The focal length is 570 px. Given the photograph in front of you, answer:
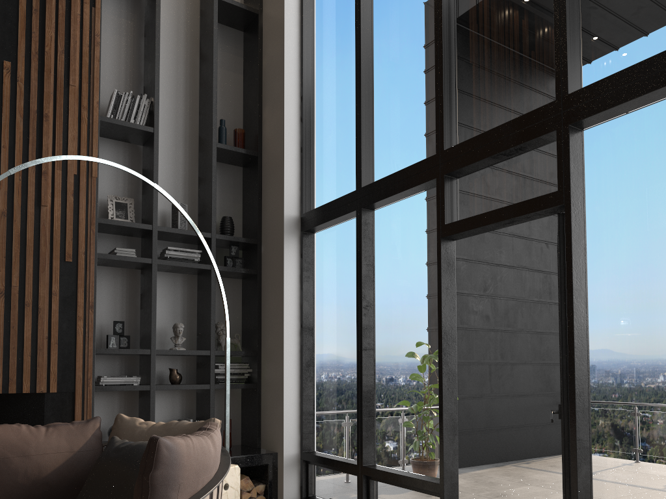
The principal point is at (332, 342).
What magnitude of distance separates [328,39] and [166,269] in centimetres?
241

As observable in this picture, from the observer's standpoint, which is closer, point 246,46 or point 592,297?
point 592,297

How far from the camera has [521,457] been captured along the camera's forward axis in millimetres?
7354

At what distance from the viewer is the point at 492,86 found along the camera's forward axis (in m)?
3.35

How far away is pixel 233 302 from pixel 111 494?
9.21ft

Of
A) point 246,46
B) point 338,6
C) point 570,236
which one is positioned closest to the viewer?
point 570,236

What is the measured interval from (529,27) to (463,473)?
457 centimetres

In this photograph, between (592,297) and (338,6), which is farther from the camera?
(338,6)

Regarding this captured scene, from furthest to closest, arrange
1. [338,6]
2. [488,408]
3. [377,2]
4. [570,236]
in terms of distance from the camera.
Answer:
[488,408] → [338,6] → [377,2] → [570,236]

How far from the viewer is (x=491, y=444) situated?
7052 millimetres

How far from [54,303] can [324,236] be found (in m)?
2.16

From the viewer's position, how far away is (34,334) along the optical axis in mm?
4028

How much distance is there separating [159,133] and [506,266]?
177 inches

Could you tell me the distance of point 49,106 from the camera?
4107 millimetres

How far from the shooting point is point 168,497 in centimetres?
237

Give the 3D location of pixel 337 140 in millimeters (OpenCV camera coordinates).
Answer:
(40, -1667, 4705)

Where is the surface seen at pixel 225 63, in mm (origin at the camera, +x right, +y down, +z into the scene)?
(-1034, -2673, 5466)

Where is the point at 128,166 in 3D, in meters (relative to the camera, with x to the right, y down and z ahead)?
(-1.77, -1.52, 4.92)

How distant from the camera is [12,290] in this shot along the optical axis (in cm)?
396

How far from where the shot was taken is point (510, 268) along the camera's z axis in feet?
24.3

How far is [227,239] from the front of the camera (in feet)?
16.5

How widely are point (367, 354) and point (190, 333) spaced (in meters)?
1.83

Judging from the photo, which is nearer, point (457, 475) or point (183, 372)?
point (457, 475)
